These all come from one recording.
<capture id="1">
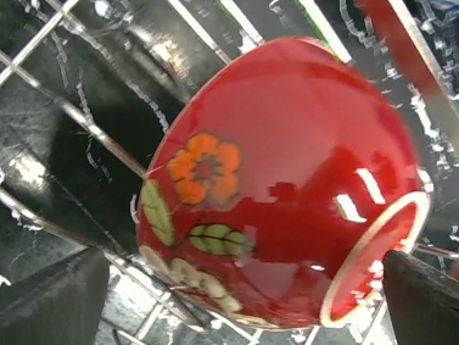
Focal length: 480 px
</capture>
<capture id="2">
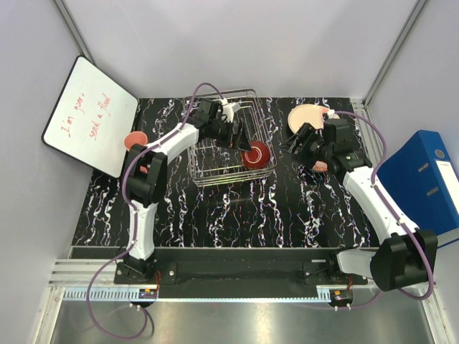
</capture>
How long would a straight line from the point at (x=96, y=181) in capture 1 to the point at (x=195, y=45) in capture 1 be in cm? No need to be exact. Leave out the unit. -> 9
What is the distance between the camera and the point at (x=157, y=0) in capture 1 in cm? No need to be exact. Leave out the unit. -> 24
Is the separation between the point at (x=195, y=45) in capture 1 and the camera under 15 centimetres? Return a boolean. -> false
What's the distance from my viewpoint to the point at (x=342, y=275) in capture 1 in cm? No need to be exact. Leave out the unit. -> 15
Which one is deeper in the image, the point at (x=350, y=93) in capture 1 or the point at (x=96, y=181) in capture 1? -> point at (x=96, y=181) in capture 1
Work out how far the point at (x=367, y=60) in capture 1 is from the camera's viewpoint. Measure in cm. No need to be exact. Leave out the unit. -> 32
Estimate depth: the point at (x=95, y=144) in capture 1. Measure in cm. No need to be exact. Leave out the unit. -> 22
